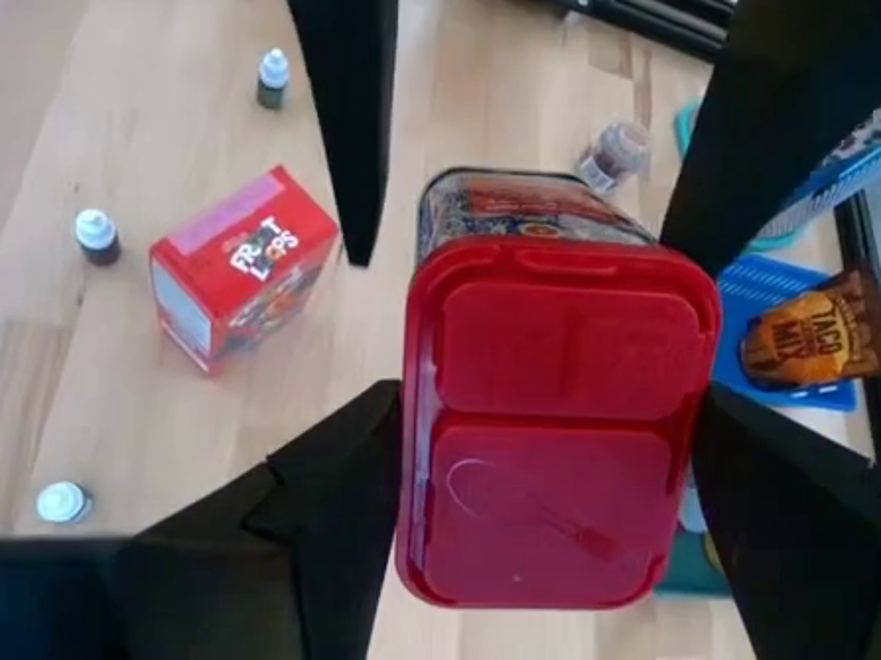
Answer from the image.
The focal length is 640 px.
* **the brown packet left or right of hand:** Right
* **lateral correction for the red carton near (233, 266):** Left
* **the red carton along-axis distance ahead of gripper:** 17 cm
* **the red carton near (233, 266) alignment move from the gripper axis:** Left by 12 cm, down by 3 cm
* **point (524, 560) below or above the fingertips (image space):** Below
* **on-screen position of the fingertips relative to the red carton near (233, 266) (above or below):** Below
